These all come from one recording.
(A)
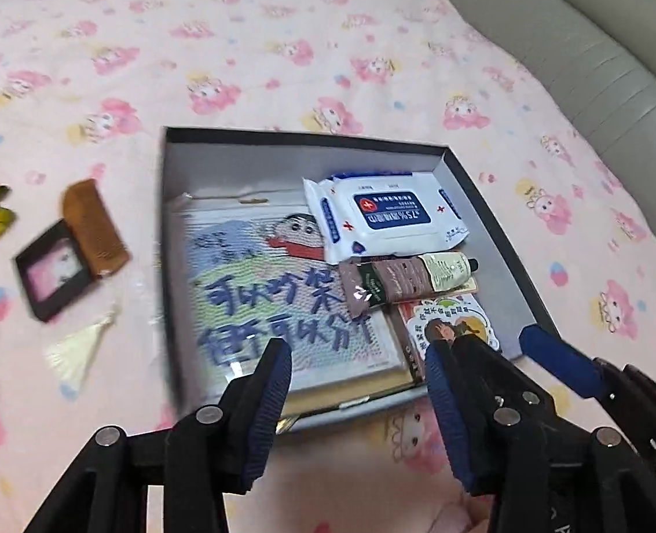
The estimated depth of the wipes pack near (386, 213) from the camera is 32.5 cm.
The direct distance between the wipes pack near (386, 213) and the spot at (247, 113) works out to 24.7 cm.
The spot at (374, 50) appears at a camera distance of 57.8 cm.
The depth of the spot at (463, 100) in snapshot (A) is 53.3 cm.
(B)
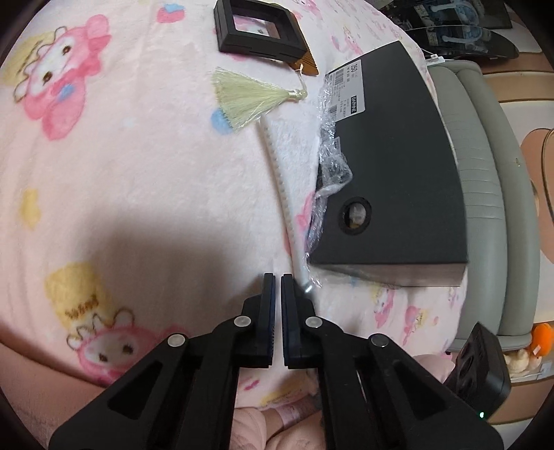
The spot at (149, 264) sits 8.5 cm from the camera.
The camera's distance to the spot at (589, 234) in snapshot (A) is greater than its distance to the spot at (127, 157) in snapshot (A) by 7.6 cm.
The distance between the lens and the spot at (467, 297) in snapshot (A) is 33.4 cm.
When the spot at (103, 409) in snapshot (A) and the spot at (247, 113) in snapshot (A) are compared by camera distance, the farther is the spot at (247, 113) in snapshot (A).
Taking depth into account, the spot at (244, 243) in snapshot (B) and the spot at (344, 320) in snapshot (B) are 11.2 cm apart.
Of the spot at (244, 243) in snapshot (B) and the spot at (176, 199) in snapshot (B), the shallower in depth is the spot at (176, 199) in snapshot (B).
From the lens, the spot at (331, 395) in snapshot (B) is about 4.4 cm away.
